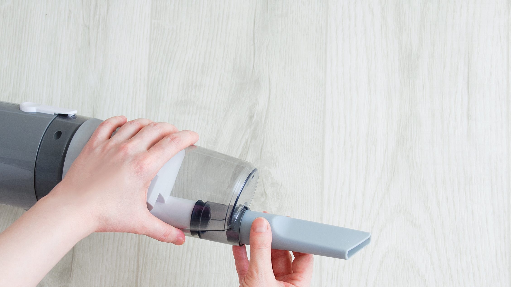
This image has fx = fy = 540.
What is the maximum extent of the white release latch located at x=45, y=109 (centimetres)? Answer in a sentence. I'd put the white release latch located at x=45, y=109 at 5.3 centimeters.
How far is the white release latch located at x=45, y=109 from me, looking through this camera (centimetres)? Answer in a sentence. That's 50.2 centimeters.
